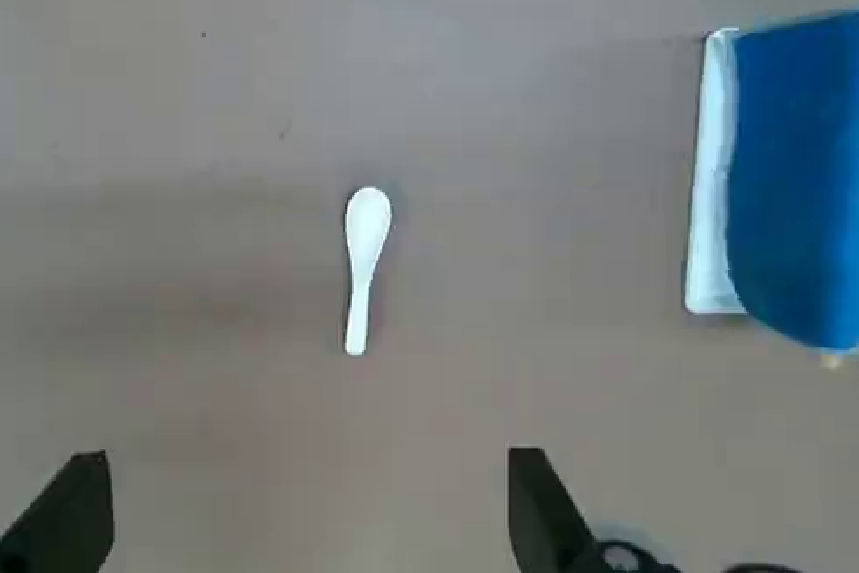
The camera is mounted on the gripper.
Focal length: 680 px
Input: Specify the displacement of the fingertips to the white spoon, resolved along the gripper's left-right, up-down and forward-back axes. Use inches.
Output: 0.8 in to the right / 0.6 in up / 15.4 in forward
